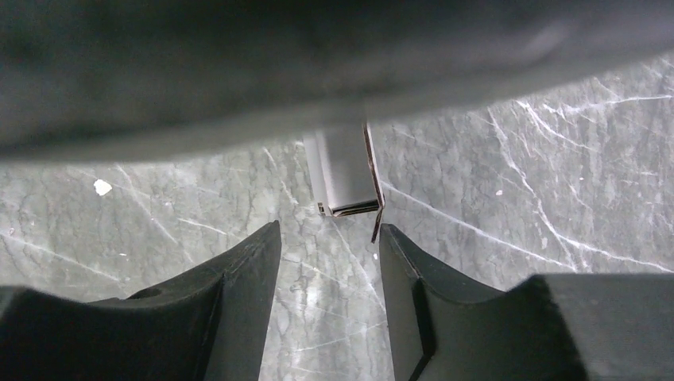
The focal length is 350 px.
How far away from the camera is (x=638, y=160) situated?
0.29m

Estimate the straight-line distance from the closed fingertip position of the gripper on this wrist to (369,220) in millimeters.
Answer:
98

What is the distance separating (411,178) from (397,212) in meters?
0.03

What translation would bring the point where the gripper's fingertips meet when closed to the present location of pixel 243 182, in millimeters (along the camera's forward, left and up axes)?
(80, 61, 23)

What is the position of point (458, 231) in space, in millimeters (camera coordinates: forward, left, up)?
(255, -85, -32)

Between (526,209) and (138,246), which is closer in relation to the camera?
(138,246)

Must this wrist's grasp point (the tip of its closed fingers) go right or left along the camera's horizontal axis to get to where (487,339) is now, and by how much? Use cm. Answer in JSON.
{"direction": "right", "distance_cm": 2.6}

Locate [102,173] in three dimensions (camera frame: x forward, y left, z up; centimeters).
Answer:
(21.4, 15.1, 1.0)

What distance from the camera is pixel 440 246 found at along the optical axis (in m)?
0.25

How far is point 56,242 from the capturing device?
208mm

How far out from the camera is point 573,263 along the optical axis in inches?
10.68

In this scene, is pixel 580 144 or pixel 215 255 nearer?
pixel 215 255

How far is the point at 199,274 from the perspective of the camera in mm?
90

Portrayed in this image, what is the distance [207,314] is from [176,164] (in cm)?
17.8

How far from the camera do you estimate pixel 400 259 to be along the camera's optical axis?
10.1cm

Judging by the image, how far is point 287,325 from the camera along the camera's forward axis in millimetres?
230

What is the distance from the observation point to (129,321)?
0.150 feet

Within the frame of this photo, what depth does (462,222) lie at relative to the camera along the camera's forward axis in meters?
0.26

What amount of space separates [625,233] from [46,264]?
1.375ft

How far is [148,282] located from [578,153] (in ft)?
1.09

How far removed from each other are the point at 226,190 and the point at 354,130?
112mm

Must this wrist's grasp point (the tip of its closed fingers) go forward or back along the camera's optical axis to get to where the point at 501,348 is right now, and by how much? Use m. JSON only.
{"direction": "back", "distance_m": 0.106}

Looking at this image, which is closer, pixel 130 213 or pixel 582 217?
pixel 130 213

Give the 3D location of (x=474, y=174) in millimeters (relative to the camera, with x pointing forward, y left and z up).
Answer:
(260, -99, 11)

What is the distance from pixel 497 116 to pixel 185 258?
0.25m
